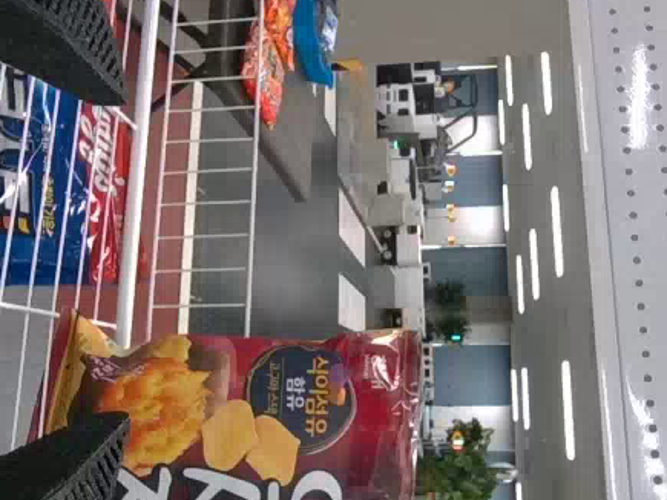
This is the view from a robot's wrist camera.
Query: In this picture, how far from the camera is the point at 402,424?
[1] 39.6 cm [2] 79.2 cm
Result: [1]
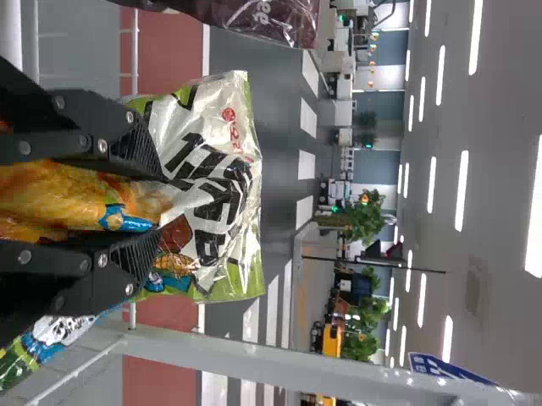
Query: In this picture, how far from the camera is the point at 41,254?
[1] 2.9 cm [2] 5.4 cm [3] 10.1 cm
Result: [3]
